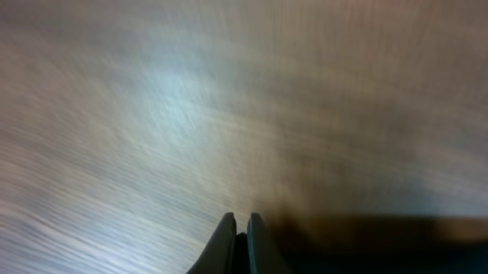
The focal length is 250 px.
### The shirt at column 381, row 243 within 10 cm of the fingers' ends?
Yes

